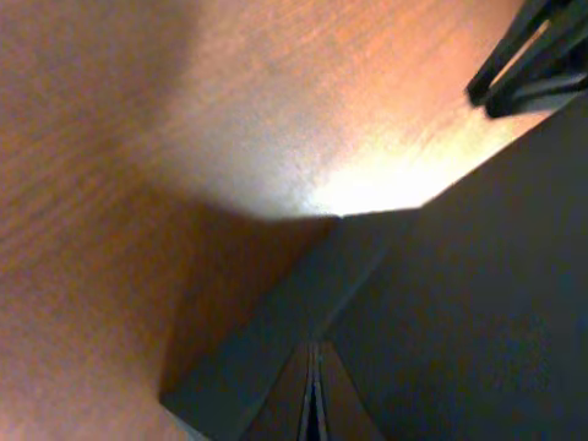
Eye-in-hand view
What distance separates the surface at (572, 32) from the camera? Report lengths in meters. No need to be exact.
0.18m

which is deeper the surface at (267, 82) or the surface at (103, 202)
The surface at (267, 82)

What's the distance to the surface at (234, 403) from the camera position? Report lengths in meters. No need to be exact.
0.20m

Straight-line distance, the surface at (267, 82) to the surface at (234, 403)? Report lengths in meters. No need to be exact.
0.22m

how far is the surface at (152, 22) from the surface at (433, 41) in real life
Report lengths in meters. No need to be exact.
0.35m

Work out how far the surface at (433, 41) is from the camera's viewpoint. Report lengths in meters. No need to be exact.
0.47m

